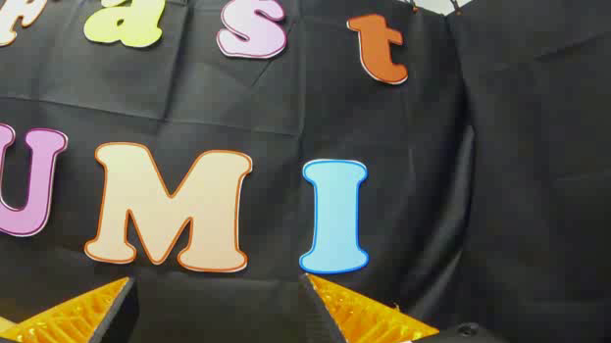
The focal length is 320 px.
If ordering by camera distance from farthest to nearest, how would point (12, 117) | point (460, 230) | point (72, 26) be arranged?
point (460, 230)
point (72, 26)
point (12, 117)

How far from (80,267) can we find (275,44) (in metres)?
0.804

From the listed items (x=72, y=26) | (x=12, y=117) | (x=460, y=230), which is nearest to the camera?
(x=12, y=117)

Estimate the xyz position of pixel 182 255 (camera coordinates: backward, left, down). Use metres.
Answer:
(-0.609, 0.248, 0.208)

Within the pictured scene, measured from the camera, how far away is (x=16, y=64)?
1.550ft

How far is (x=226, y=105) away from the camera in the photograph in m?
0.701

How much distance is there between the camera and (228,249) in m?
0.640

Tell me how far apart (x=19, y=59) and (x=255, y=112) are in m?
0.633

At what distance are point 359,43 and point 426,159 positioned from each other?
428 mm

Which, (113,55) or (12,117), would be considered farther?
(113,55)

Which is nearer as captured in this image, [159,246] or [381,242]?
[159,246]

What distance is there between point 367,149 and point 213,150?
1.237 ft

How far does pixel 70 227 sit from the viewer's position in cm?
53.8

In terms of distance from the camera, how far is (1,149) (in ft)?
1.446

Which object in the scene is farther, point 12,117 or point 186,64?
point 186,64

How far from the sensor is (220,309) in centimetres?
61.7

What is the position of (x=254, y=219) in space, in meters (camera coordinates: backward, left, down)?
(-0.668, 0.107, 0.118)

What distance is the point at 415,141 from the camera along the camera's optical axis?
835mm

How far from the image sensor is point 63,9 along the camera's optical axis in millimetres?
547

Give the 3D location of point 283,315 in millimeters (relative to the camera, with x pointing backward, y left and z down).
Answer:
(-653, 28, 372)

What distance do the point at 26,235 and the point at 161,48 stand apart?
620 mm

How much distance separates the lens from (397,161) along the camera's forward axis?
0.799 m

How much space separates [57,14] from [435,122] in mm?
1137
